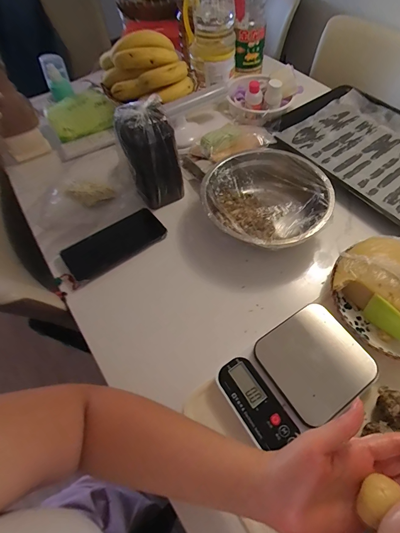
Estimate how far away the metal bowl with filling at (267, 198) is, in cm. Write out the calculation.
Opposite edges: (200, 198), (335, 198)
True size ≈ 23.3 cm
Size in pixels = 335 − 200 = 135 px
Focal length ≈ 300 px
Depth = focal length × true size ÷ size in pixels = 300 × 23.3 ÷ 135 = 51.8 cm
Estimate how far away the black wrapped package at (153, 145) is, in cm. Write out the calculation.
Opposite edges: (131, 102), (171, 203)
True size ≈ 18.3 cm
Size in pixels = √((171 − 131)² + (203 − 102)²) = 109 px
Depth = focal length × true size ÷ size in pixels = 300 × 18.3 ÷ 109 = 50.4 cm
